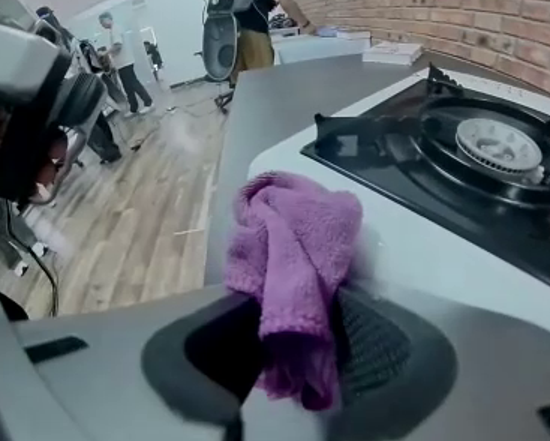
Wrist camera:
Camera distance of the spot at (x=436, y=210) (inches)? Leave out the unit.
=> 3.8
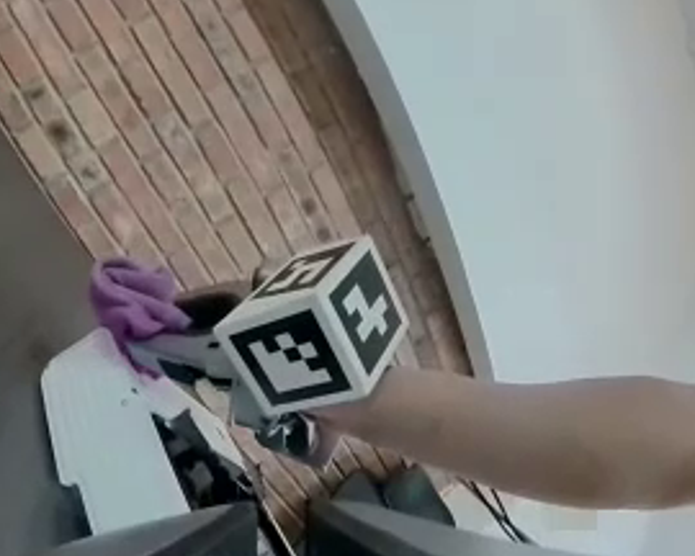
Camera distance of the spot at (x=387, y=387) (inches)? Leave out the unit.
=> 10.0
